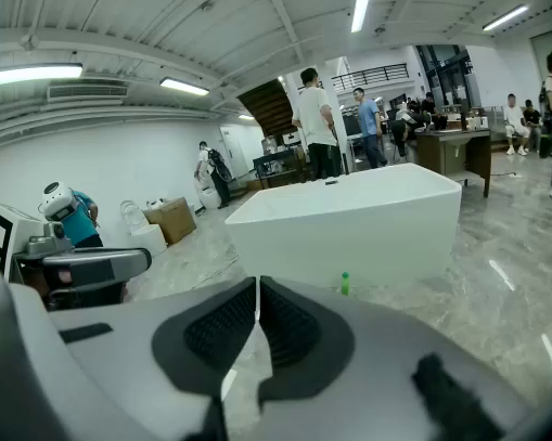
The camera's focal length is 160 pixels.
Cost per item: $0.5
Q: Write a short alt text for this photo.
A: Gripper view of a busy indoor workspace
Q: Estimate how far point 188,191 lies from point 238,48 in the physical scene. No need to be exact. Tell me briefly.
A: Roughly 3.4 m.
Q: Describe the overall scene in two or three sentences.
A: A wide-angle view shows a bright indoor space with white walls, long ceiling lights and a shiny grey floor. Several people are standing or sitting around, and a large white tub-like object sits in the middle. The dark jaws of a gripper fill the bottom of the view.
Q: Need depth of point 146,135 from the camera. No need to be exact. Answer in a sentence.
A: It's 2.7 m away.
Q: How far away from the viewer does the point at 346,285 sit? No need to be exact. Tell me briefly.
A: Roughly 0.9 m.
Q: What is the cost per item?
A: $0.5
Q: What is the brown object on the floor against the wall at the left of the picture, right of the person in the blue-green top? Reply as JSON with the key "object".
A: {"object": "cardboard box"}
